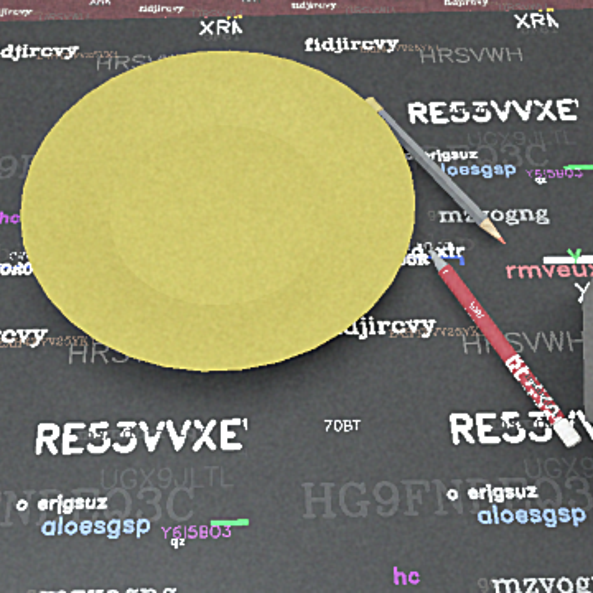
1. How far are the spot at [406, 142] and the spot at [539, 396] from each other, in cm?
18.3
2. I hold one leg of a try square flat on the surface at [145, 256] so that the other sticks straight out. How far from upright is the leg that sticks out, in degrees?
0
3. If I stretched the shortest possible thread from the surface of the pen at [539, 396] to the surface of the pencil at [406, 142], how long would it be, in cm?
3.4
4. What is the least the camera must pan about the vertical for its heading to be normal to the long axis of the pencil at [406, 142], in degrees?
55
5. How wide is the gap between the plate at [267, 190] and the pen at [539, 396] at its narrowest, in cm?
1.8
